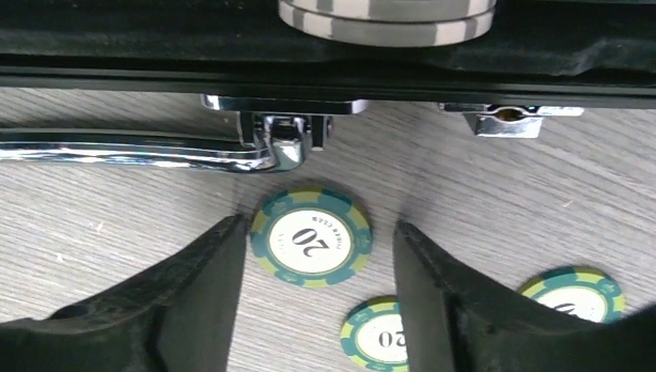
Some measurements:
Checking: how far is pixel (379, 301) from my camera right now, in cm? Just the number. 16.7
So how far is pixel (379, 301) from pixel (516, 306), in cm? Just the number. 9.0
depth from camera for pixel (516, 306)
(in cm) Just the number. 8.0
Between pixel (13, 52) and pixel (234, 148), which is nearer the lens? pixel (13, 52)
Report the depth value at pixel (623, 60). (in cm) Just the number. 8.3
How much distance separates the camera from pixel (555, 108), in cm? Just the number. 9.2
